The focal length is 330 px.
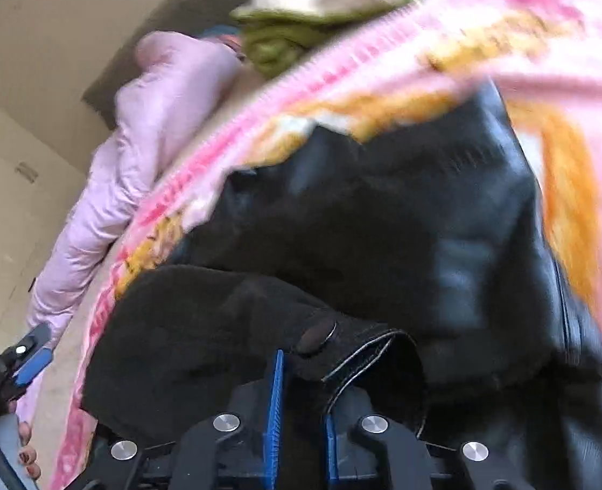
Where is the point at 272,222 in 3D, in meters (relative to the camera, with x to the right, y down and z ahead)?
(-0.021, -0.016, 0.240)

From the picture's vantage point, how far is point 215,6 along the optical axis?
1.467 m

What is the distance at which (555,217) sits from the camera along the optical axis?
15.0cm

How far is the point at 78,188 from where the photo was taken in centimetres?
239.9

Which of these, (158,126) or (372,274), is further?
(158,126)

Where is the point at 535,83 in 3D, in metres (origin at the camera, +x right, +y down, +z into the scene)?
(0.198, -0.144, 0.204)

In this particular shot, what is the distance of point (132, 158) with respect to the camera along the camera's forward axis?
2.674 ft

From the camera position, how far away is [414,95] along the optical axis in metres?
0.304

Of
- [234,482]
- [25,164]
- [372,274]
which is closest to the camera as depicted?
[234,482]

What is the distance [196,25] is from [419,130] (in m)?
1.935

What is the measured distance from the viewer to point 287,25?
685mm

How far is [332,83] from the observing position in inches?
18.15

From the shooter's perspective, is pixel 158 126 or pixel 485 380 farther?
pixel 158 126

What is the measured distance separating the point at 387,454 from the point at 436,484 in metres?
0.016

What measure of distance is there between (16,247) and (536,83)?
8.789 ft

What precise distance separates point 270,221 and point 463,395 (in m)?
0.176

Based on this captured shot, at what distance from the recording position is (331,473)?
6.0cm
